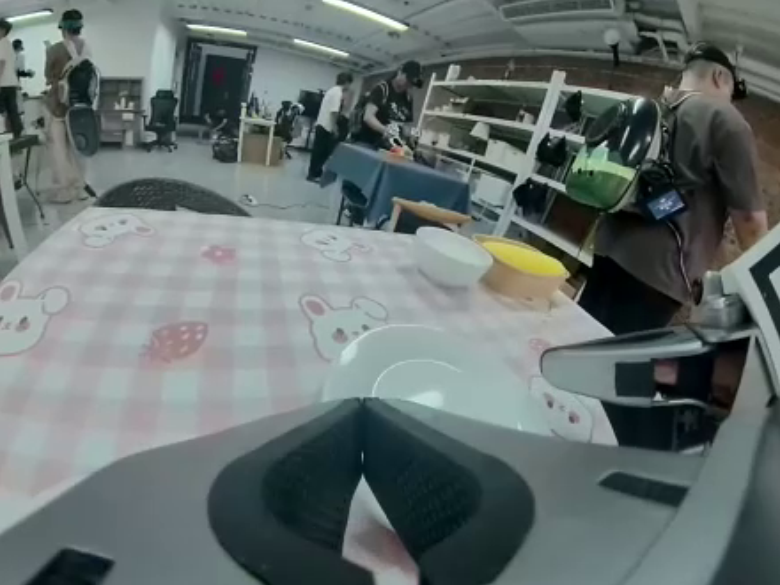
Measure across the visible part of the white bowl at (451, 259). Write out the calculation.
Real size: about 8.7 cm
Edges: (413, 244), (483, 274)
Apparent size = sqrt((483 - 413)^2 + (274 - 244)^2) = 76 px
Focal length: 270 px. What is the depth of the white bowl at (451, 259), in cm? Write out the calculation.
Distance = focal length * real size / apparent size = 270 * 8.7 / 76 = 30.9 cm
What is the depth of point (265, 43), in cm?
472.1
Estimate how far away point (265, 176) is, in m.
3.723
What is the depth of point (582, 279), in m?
1.989
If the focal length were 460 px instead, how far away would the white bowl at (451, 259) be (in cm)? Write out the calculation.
Distance = focal length * real size / apparent size = 460 * 8.7 / 76 = 52.7 cm
